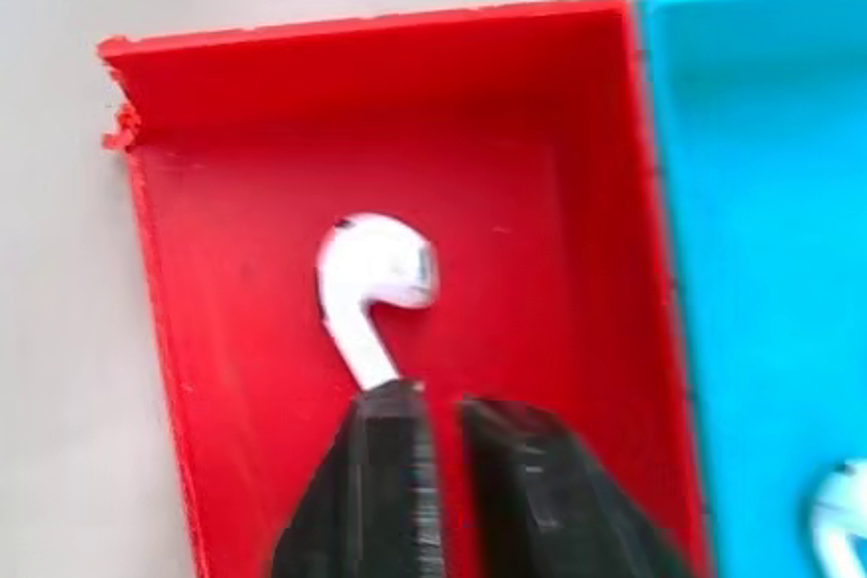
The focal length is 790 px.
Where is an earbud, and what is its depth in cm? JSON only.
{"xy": [371, 282], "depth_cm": 12.8}
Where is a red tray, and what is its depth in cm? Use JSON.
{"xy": [186, 387], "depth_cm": 12.7}
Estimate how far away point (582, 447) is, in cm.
8.2
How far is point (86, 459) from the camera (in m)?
0.13
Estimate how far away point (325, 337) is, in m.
0.13
